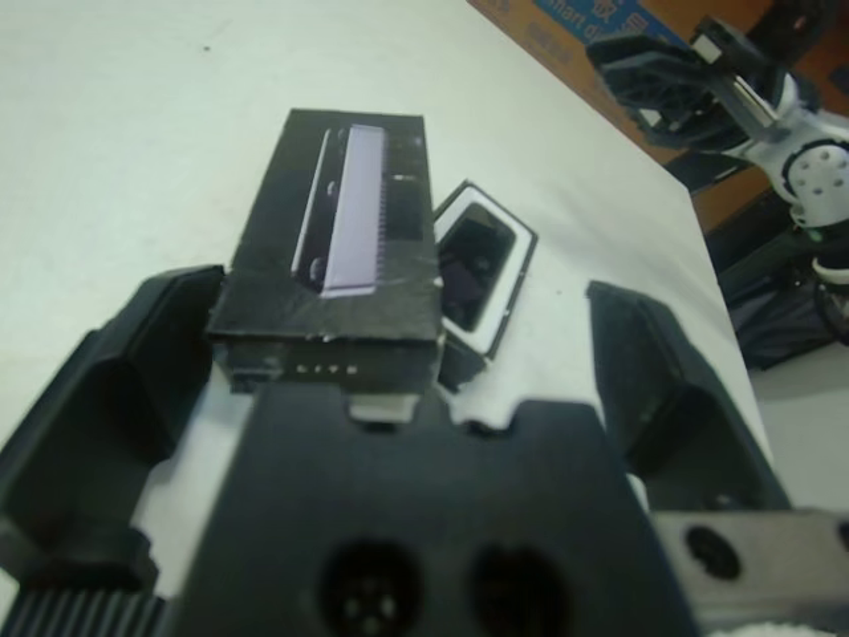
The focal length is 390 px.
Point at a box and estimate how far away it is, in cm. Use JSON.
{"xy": [328, 299], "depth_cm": 9.5}
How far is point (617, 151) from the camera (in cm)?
55.0
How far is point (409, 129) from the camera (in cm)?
15.2
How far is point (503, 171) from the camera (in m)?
0.297
